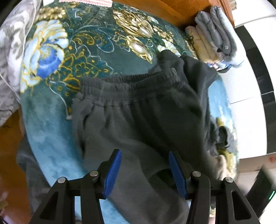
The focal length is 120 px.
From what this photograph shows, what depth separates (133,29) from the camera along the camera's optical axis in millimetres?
369

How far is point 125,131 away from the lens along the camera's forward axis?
22.0cm

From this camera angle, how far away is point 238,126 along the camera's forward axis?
1.276 m

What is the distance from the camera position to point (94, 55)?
0.801 feet

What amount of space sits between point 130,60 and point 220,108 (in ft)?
2.830

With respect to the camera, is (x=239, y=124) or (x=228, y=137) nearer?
(x=228, y=137)

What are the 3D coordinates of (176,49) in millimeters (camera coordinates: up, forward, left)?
(364, 554, -215)

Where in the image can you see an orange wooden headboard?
[160, 2]

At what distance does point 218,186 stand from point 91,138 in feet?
0.612

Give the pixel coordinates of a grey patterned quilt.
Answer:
[7, 64]

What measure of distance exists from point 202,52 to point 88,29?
84.4cm

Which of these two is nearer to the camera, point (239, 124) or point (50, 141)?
point (50, 141)

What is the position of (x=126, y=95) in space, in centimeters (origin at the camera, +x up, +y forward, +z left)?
(3.3, 22.8, 2.3)

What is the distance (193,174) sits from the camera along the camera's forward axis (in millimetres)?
65

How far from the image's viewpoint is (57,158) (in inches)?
5.90

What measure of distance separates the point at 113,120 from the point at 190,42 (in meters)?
0.939

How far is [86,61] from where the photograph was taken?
227mm

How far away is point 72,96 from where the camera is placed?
19.4 cm

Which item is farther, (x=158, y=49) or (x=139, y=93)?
(x=158, y=49)
